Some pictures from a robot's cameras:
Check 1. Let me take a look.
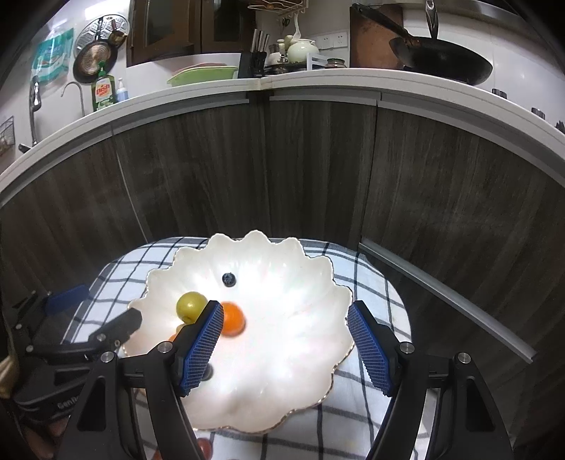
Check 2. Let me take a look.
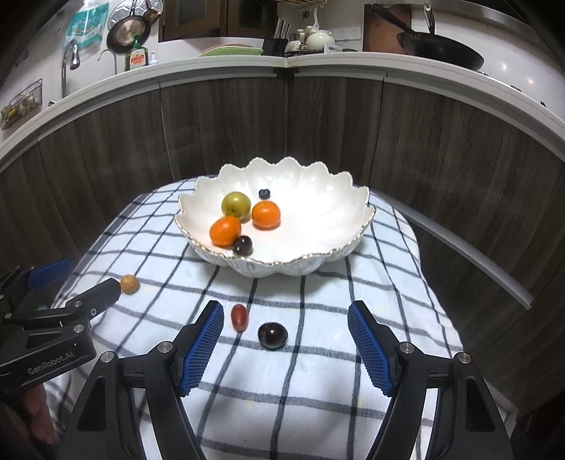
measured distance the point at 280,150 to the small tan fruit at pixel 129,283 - 28.5 inches.
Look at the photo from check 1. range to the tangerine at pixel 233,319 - 10.0 inches.
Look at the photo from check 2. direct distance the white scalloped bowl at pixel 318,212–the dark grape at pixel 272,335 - 9.5 inches.
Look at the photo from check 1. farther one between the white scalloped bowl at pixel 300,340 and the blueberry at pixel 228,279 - The blueberry.
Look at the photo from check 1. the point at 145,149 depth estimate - 16.9 inches.
